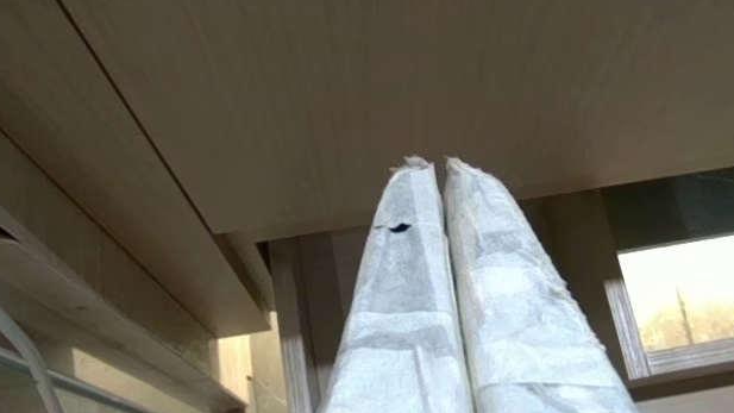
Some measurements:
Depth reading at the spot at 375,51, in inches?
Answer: Approximately 13 in
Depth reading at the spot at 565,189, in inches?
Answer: Approximately 21 in
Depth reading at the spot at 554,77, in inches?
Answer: Approximately 15 in
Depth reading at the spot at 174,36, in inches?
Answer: Approximately 11 in
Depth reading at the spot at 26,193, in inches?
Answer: Approximately 14 in
